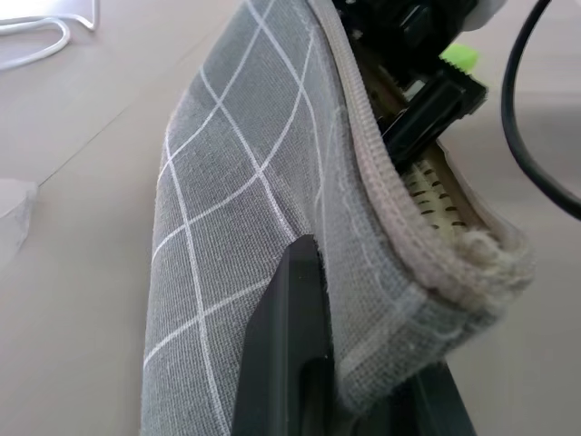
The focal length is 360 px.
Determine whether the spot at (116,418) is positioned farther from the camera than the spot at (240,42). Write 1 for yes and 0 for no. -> 0
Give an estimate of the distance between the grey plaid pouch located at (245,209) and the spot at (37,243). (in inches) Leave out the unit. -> 4.7
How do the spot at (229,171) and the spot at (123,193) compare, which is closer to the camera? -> spot at (229,171)
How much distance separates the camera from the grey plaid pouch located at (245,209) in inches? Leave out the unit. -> 4.9
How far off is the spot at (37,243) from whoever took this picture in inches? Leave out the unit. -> 6.8
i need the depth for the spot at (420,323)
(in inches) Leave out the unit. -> 2.6
